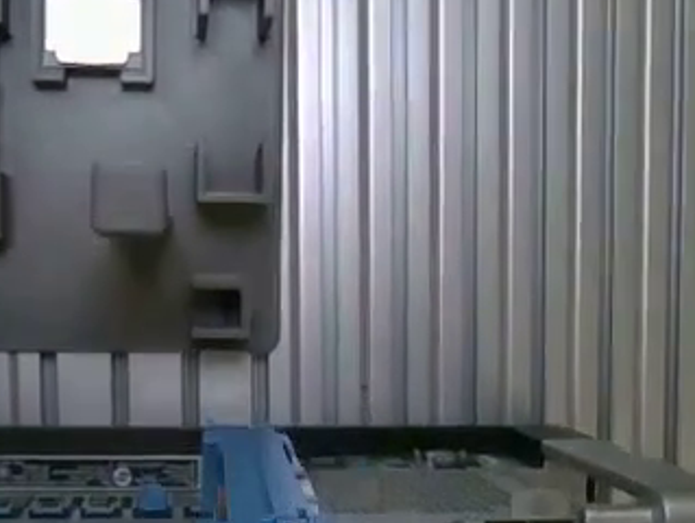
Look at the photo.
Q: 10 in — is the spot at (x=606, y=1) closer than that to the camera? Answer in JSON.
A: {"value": false}
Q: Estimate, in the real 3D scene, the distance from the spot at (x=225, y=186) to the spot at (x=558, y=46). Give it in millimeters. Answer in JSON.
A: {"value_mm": 204}
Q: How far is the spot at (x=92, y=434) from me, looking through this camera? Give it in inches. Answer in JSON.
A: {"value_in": 17.3}
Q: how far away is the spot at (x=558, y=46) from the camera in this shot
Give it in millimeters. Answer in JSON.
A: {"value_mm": 517}
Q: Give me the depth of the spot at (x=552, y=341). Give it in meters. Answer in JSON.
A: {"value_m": 0.506}
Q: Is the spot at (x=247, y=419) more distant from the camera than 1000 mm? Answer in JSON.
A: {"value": false}
